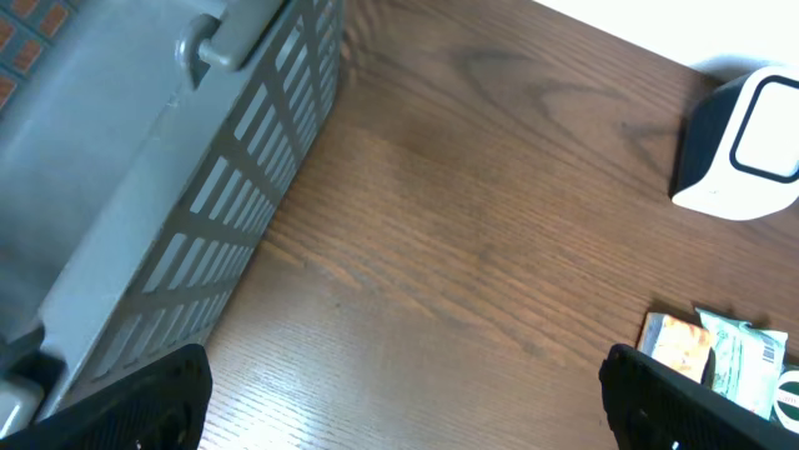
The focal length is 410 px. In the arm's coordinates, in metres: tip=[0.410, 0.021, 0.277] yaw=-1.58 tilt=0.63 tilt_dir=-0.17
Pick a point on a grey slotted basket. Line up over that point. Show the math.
Grey slotted basket: at (170, 304)
Where the gripper would land: (364, 312)
Offset right in the picture: about -0.098 m
Offset up in the picture: about 0.011 m
Picture right, in the arm's axes = (cos(yaw), sin(yaw)) = (cos(-1.58), sin(-1.58)) = (-0.009, -1.000)
Picture up, in the arm's axes = (-sin(yaw), cos(yaw)) = (1.000, -0.009)
Move = offset right * picture right + offset up * picture up = -0.098 * (-0.009, -1.000) + 0.011 * (1.000, -0.009) = (0.012, 0.098) m
Target = tip + move = (0.410, 0.021) + (0.012, 0.098) = (0.422, 0.119) m
Distance to move = sqrt(0.012^2 + 0.098^2) = 0.099 m
Already lined up (within 0.02 m)? 0.099 >= 0.02, so no
